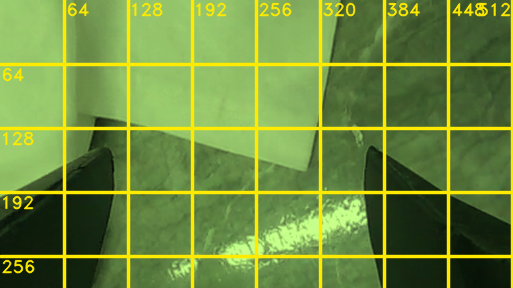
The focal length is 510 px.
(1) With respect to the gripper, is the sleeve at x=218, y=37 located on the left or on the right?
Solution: left
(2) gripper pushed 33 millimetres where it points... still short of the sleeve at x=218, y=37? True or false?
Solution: true
